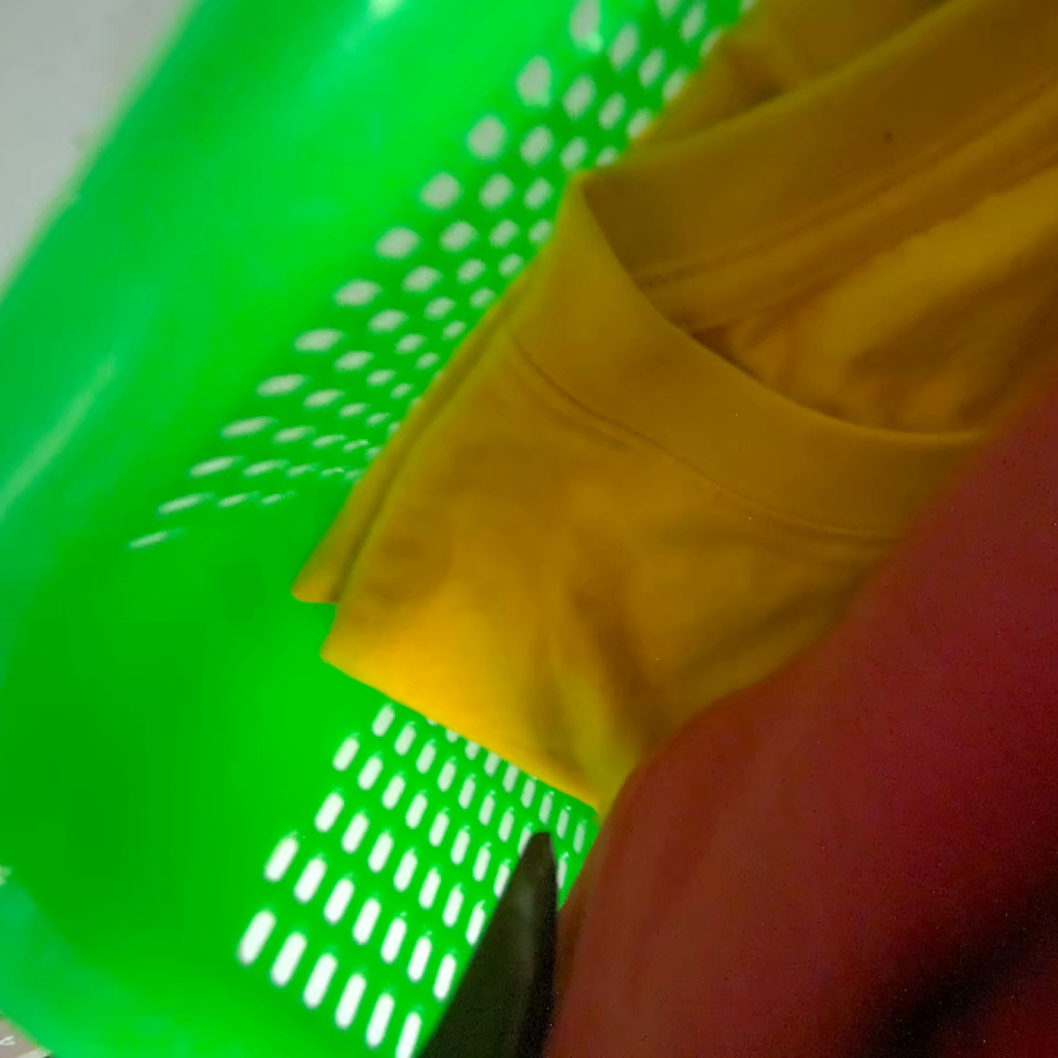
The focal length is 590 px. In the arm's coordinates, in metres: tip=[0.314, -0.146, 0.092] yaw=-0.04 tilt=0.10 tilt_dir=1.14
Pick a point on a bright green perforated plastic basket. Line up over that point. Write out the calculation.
Bright green perforated plastic basket: pixel (205, 280)
Where the gripper would land: (609, 693)
Offset right in the picture ~ -0.052 m
Offset up in the picture ~ 0.081 m
Picture right, in the arm's axes = (cos(yaw), sin(yaw)) = (cos(-0.04), sin(-0.04)) = (0.999, -0.040)
Picture up, in the arm's axes = (-sin(yaw), cos(yaw)) = (0.040, 0.999)
Move = offset right * picture right + offset up * picture up = -0.052 * (0.999, -0.040) + 0.081 * (0.040, 0.999) = (-0.049, 0.083) m
Goal = tip + move = (0.314, -0.146) + (-0.049, 0.083) = (0.265, -0.063) m
Length of the move = sqrt((-0.049)**2 + 0.083**2) = 0.096 m
Lined up before moving (within 0.02 m)? 0.096 >= 0.02, so no
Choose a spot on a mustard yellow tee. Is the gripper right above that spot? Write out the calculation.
Mustard yellow tee: pixel (805, 295)
Where the gripper would land: (609, 693)
Offset right in the picture ~ 0.036 m
Offset up in the picture ~ 0.077 m
Picture right, in the arm's axes = (cos(yaw), sin(yaw)) = (cos(-0.04), sin(-0.04)) = (0.999, -0.040)
Picture up, in the arm's axes = (-sin(yaw), cos(yaw)) = (0.040, 0.999)
Move = offset right * picture right + offset up * picture up = 0.036 * (0.999, -0.040) + 0.077 * (0.040, 0.999) = (0.039, 0.075) m
Goal = tip + move = (0.314, -0.146) + (0.039, 0.075) = (0.353, -0.071) m
Length of the move = sqrt(0.039**2 + 0.075**2) = 0.085 m
Lined up (within 0.02 m)? 0.085 >= 0.02, so no
